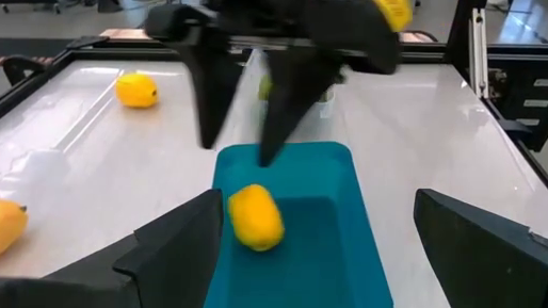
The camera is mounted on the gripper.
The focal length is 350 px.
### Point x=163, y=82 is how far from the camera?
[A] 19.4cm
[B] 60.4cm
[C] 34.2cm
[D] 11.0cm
B

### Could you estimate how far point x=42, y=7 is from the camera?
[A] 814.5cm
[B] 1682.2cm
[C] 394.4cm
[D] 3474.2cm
C

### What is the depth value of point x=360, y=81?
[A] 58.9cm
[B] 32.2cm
A

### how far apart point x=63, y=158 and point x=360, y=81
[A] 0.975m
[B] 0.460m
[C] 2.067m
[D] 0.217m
B

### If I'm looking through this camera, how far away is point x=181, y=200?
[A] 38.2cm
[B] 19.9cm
A

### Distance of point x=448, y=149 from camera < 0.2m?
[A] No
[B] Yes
A

